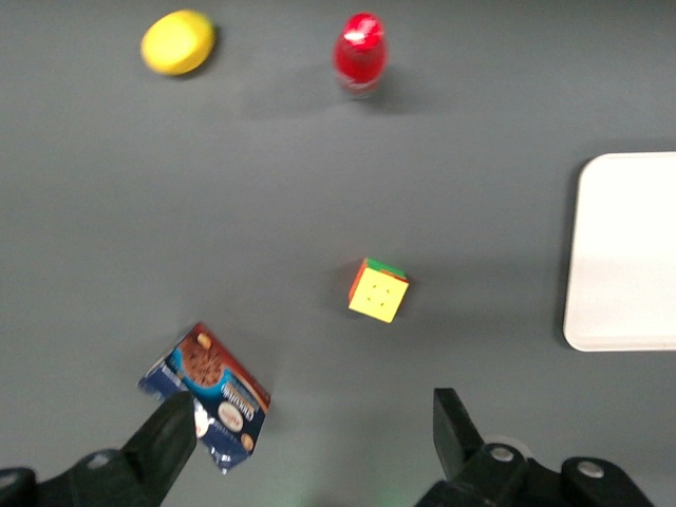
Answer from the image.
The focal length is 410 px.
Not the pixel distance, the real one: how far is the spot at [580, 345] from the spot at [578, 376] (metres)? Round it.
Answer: Around 0.05 metres.
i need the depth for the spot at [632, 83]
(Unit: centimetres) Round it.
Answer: Depth: 47 centimetres.
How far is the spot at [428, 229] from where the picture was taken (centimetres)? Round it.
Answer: 53 centimetres or so.
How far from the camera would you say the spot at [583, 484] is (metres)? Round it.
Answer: 0.09 metres, roughly.
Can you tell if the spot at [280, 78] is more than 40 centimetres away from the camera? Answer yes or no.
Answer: yes
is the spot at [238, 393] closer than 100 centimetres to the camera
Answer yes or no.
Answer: yes
